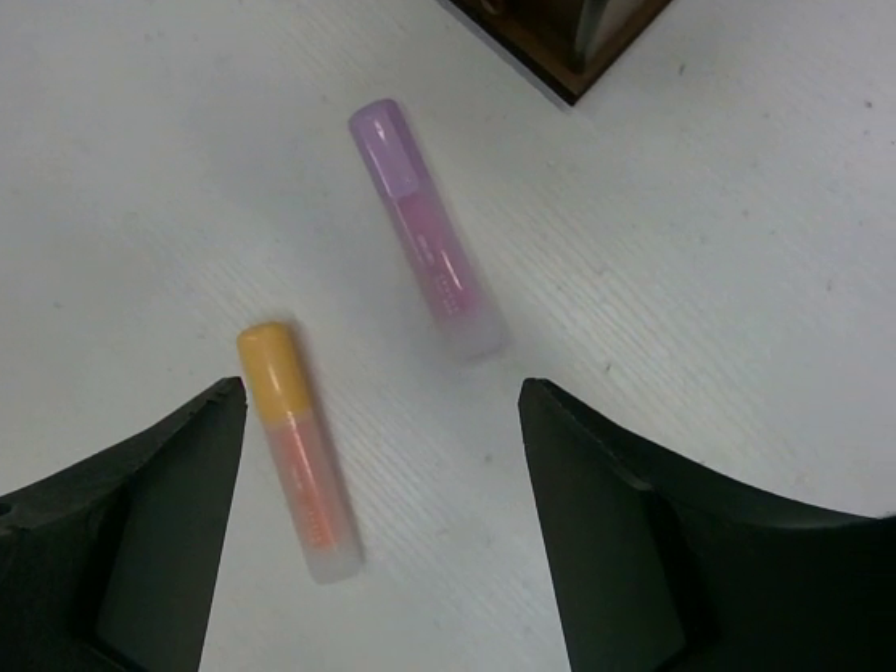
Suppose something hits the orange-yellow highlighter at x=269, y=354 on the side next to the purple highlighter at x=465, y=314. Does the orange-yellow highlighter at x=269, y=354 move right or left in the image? left
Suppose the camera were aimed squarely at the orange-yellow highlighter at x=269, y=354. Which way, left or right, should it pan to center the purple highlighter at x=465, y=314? right
